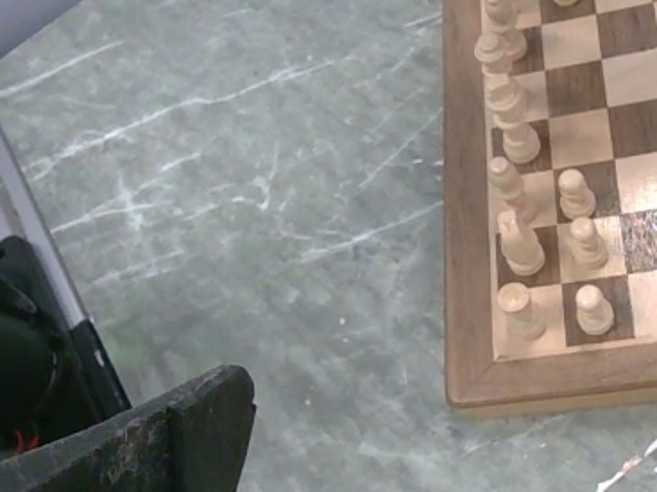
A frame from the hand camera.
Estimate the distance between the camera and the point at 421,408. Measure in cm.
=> 36.8
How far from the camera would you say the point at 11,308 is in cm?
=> 46.7
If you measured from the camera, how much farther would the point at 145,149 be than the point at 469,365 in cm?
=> 18.5
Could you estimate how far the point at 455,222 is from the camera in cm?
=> 37.7
